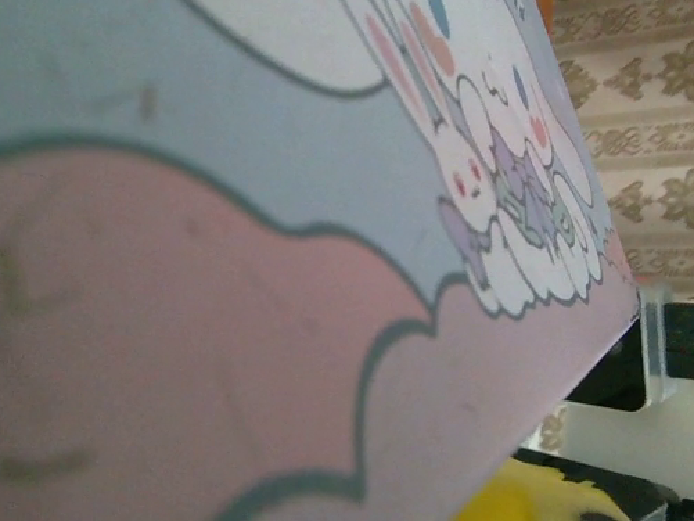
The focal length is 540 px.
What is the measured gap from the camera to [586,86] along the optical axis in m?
0.63

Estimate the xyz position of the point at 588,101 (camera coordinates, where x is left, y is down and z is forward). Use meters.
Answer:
(-0.288, -0.190, 0.632)

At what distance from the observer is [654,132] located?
59.7 centimetres

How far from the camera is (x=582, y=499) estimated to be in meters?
0.07

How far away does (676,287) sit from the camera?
588mm

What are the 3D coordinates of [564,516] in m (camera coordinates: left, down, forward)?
(-0.026, 0.030, 0.063)

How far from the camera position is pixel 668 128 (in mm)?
589

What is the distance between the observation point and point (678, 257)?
23.08 inches

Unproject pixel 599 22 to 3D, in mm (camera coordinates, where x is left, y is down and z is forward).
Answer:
(-299, -282, 624)

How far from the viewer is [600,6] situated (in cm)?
62.4

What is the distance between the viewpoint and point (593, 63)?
0.63 m

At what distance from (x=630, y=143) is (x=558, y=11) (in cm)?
18.7

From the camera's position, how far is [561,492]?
0.07m
